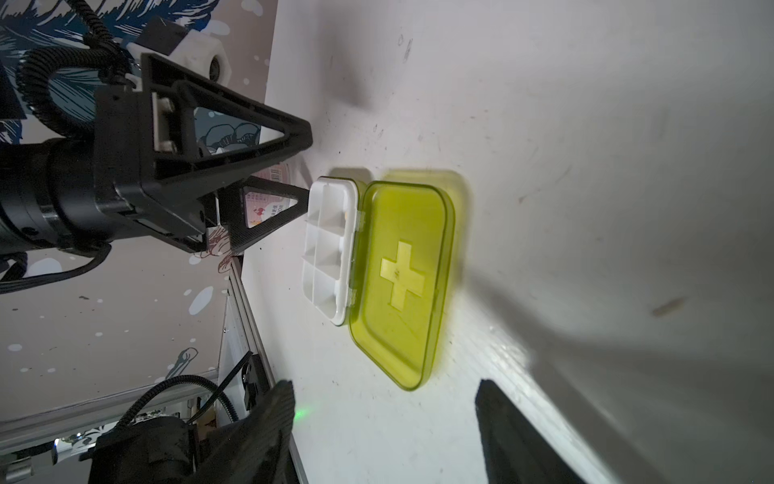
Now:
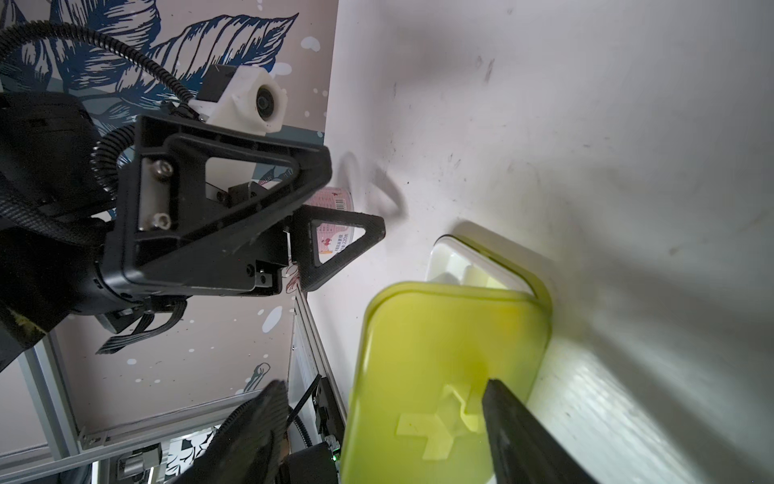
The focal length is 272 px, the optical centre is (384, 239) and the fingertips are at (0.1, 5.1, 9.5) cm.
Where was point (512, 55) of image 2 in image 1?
[428, 38]
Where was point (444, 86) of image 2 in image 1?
[373, 61]
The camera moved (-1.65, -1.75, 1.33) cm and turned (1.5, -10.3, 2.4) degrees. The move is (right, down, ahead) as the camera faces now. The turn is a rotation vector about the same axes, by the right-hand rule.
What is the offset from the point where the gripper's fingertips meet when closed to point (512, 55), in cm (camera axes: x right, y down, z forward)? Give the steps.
In image 1: (428, 38)
Lens distortion: small
With the camera's turn undone = (428, 38) rotated by (-1.5, 10.3, -2.4) degrees = (470, 38)
Parallax in x = 470 − 512 = -42 px
Pixels from centre = 470 − 384 = 86 px
Depth = (focal length × move right − pixels from centre × move ahead) ÷ parallax = (272 × (-1.65) − 86 × 1.33) ÷ (-42) = (-448.8 − 114.38) ÷ (-42) = -563.18 ÷ (-42) = 13.4 cm
Right of the camera ≈ 6.3 cm
Down from the camera ≈ -8.5 cm
From the fingertips = (right, down, depth) − fingertips = (6.3, -8.5, 13.4) − (0.1, 5.1, 9.5) = (6.2, -13.6, 3.9) cm
Between the fingers? no
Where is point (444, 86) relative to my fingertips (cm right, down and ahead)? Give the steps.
In image 1: (373, 61)
Lens distortion: small
With the camera's turn undone = (373, 61) rotated by (-1.5, 10.3, -2.4) degrees = (415, 69)
Parallax in x = 415 − 444 = -29 px
Pixels from centre = 415 − 384 = 31 px
Depth = (focal length × move right − pixels from centre × move ahead) ÷ parallax = (272 × (-1.65) − 31 × 1.33) ÷ (-29) = (-448.8 − 41.23) ÷ (-29) = -490.03 ÷ (-29) = 16.9 cm
Right of the camera ≈ 3.7 cm
Down from the camera ≈ -8.9 cm
From the fingertips = (right, down, depth) − fingertips = (3.7, -8.9, 16.9) − (0.1, 5.1, 9.5) = (3.6, -14.0, 7.4) cm
Between the fingers? no
